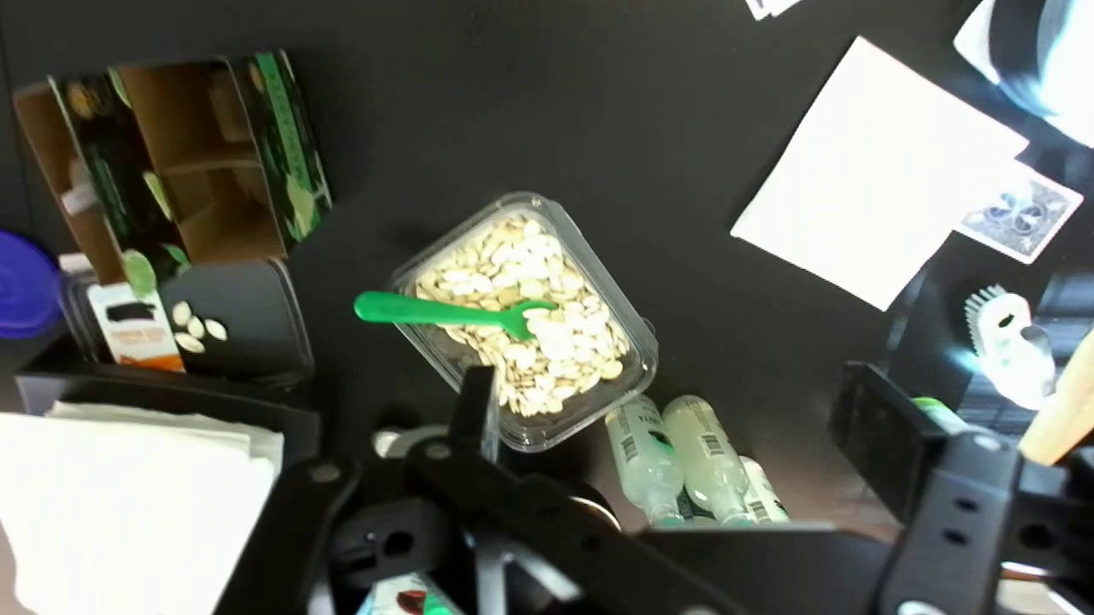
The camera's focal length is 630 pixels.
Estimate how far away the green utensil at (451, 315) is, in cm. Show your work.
Physical span ≈ 12.4 cm
Edges: (355, 310), (526, 320)
Apparent span = √((526 − 355)² + (320 − 310)²) = 171 px
Distance = focal length × physical span ÷ apparent span = 630 × 12.4 ÷ 171 = 45.7 cm
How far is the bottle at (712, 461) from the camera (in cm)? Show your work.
Physical span ≈ 4.3 cm
Edges: (683, 472), (736, 453)
Apparent span = √((736 − 683)² + (472 − 453)²) = 56 px
Distance = focal length × physical span ÷ apparent span = 630 × 4.3 ÷ 56 = 48.4 cm
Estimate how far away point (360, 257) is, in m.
0.492
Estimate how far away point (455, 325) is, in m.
0.471
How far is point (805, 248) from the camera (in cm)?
51.3
